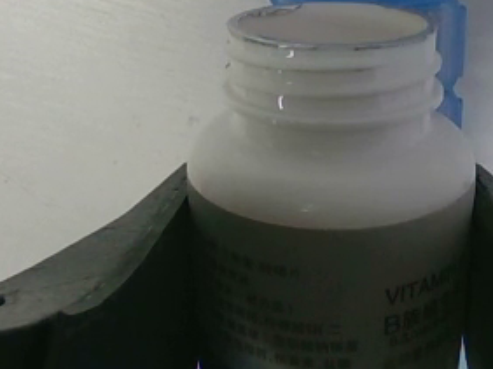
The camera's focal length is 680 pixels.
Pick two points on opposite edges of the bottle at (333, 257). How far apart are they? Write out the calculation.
Actual span ≈ 4.4 cm
Edge pixels: (194, 257), (464, 257)
Span in pixels = 464 - 194 = 270 px
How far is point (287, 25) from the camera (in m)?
0.109
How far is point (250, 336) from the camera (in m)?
0.106
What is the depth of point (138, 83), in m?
0.181
